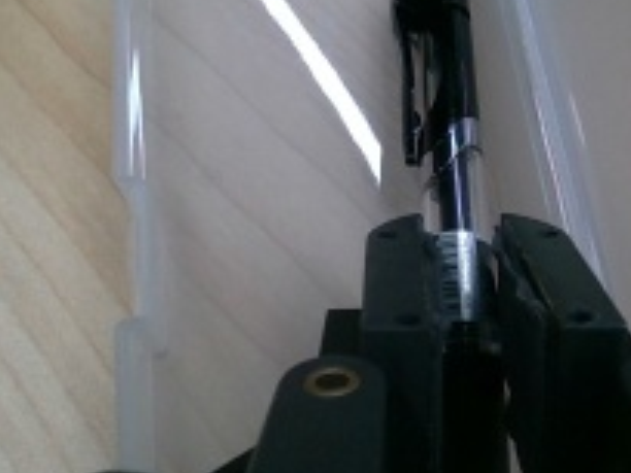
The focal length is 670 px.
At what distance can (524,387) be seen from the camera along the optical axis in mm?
80

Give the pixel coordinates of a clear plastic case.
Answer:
(218,54)

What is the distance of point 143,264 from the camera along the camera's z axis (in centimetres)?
12.1

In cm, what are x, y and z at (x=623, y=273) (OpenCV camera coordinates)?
(6.2, 0.8, 12.9)

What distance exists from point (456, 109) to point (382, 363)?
1.78 inches

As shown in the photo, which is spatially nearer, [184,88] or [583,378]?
[583,378]

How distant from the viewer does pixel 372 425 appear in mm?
64

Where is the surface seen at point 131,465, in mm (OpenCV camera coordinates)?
(-28, 36, 110)

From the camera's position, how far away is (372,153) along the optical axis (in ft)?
0.434

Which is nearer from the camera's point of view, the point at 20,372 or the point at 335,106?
the point at 20,372

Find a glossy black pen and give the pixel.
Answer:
(440, 54)

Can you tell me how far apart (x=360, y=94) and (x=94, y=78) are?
5.1 centimetres

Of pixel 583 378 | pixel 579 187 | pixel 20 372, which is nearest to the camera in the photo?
pixel 583 378

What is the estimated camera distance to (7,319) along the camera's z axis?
11.6cm

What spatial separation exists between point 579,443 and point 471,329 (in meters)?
0.021

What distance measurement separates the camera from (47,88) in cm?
13.0

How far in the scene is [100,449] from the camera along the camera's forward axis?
11.1 cm

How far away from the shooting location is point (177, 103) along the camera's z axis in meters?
0.131
